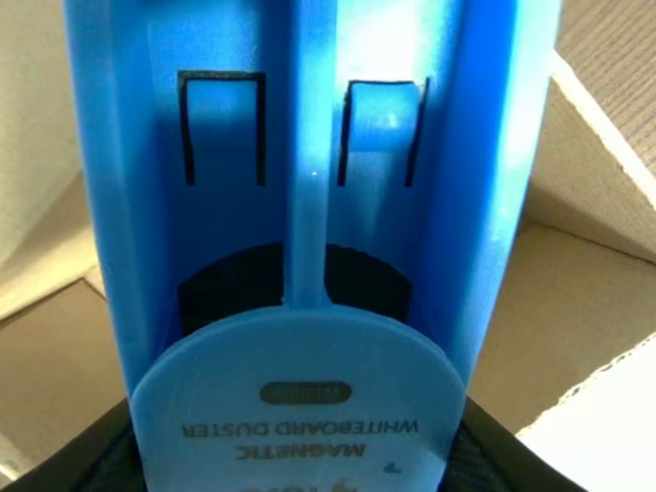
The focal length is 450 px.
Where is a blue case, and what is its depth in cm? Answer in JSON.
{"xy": [305, 127], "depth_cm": 5.4}
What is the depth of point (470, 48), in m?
0.060
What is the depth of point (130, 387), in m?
0.067
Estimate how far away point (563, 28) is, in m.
0.187
